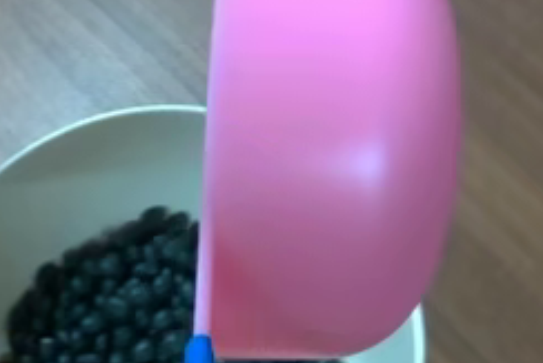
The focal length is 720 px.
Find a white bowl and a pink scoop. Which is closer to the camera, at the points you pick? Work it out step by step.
White bowl: at (114, 165), depth ≈ 28.4 cm
Pink scoop: at (332, 87), depth ≈ 10.2 cm
Compare the depths: 10.2 < 28.4
Closer to the camera: pink scoop
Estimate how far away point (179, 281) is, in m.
0.284
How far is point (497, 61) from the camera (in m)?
0.381
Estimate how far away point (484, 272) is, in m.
0.335
